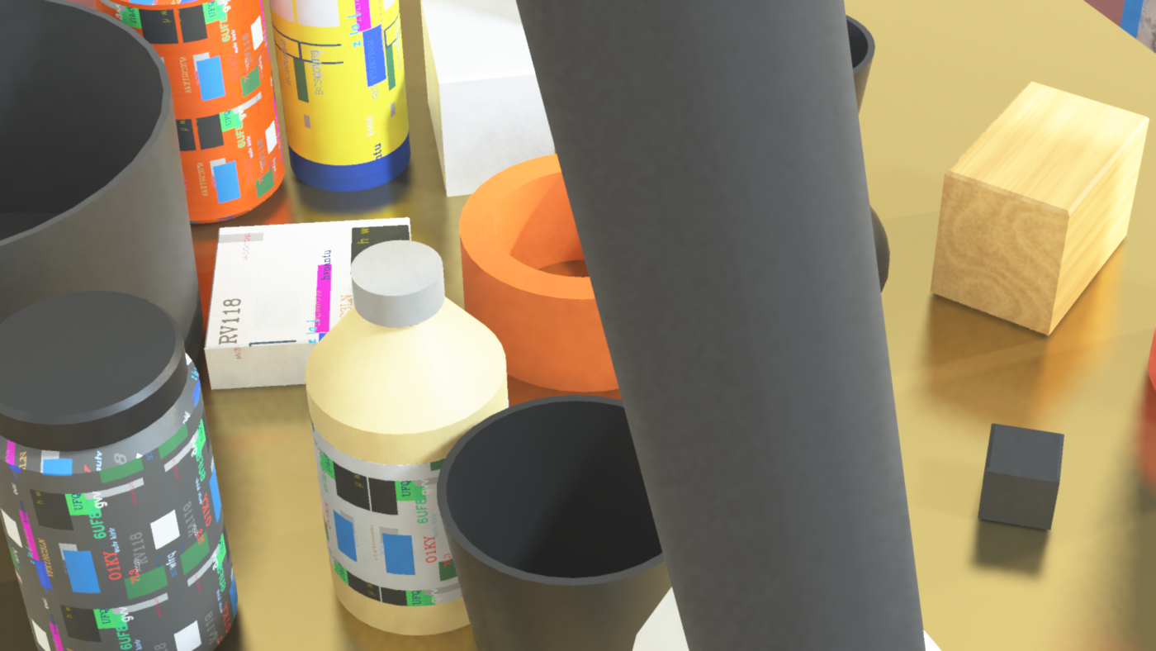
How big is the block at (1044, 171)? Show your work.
Actual span ≈ 10.4 cm
Endpoints: (1000, 317), (1069, 93)
Span in the image = √((1069 - 1000)² + (317 - 93)²) = 234 px
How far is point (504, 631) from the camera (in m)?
0.610
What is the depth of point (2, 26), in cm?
83.8
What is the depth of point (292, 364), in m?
0.798
